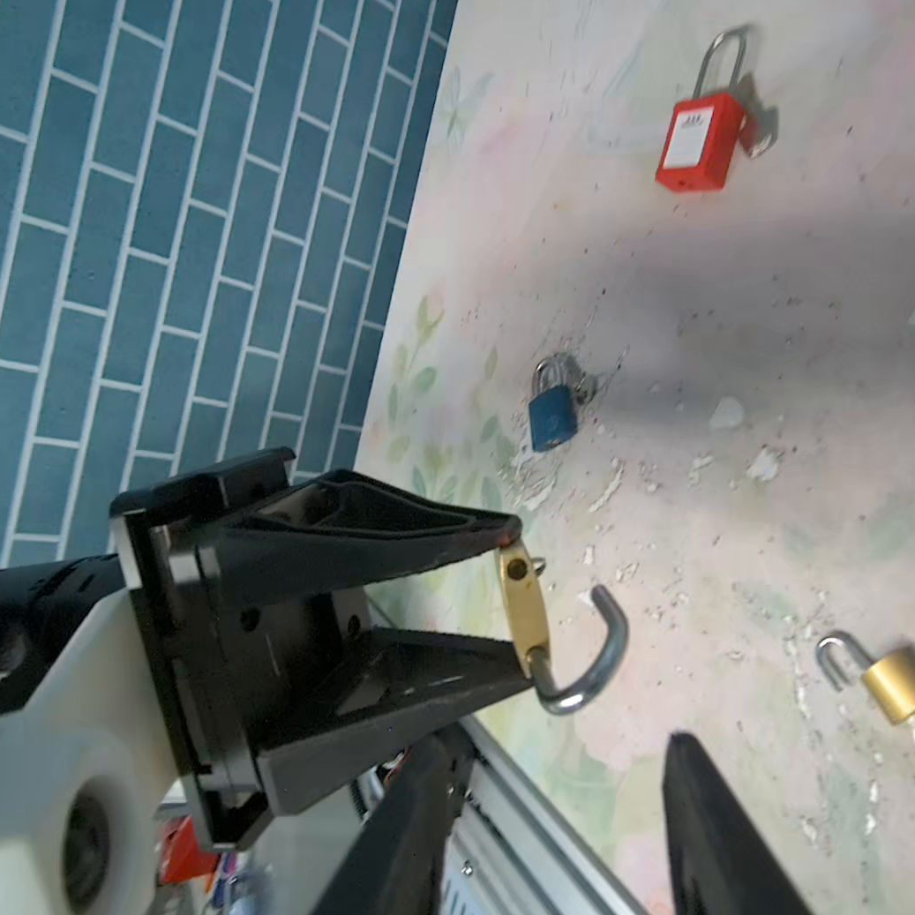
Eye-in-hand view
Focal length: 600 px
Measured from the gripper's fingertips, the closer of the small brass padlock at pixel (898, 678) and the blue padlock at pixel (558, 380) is the small brass padlock.
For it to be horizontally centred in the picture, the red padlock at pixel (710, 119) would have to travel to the left.
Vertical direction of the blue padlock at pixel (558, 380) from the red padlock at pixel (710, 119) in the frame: down
